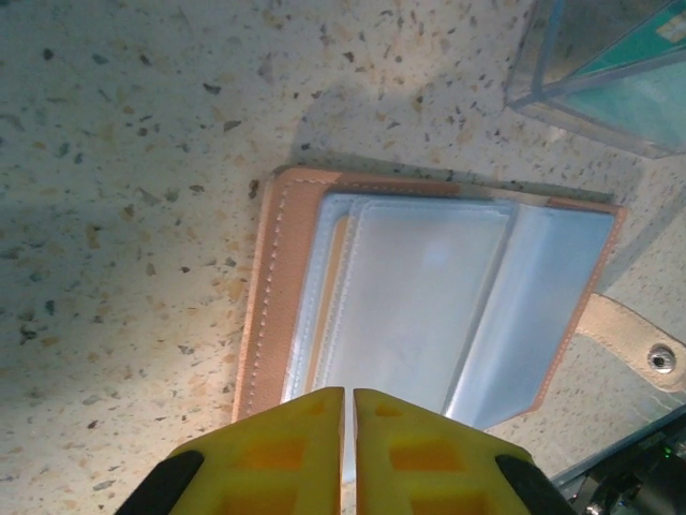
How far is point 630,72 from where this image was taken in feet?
0.32

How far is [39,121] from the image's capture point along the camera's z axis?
68 millimetres

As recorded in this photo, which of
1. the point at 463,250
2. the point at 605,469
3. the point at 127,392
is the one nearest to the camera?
the point at 127,392

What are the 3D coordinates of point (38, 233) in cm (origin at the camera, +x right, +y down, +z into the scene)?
(-5.5, -0.4, 7.4)

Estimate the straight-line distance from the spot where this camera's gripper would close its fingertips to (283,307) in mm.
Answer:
29

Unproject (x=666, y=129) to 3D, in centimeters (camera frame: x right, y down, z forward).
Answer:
(12.1, -4.8, 15.4)

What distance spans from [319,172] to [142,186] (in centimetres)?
3.8

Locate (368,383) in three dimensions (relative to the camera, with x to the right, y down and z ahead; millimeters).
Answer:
(8, 38, 126)

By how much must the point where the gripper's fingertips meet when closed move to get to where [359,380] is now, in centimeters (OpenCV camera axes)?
(0.4, 0.2, 3.1)

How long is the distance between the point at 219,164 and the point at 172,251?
0.02 meters

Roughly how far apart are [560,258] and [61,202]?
154mm

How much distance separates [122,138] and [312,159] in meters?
0.04

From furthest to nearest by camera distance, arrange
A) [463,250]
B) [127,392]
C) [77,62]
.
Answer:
[463,250]
[127,392]
[77,62]

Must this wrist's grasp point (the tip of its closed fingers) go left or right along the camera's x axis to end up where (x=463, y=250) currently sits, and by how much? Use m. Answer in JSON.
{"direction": "right", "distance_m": 0.035}

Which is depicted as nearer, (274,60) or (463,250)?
(274,60)

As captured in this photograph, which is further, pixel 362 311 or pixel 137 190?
pixel 362 311

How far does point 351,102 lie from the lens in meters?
0.10

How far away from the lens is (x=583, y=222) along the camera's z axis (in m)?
0.15

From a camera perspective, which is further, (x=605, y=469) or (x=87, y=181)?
(x=605, y=469)

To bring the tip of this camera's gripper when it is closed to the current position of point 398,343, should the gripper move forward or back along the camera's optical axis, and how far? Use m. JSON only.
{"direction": "forward", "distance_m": 0.033}

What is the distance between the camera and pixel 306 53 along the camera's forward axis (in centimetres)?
8.6

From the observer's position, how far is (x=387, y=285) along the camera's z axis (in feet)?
0.38

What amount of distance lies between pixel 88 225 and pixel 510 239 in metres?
0.12

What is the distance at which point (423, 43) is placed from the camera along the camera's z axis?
9.9cm

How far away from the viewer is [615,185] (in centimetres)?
17.2

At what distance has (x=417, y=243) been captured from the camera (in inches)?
4.47

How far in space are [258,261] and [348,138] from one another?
0.118 feet
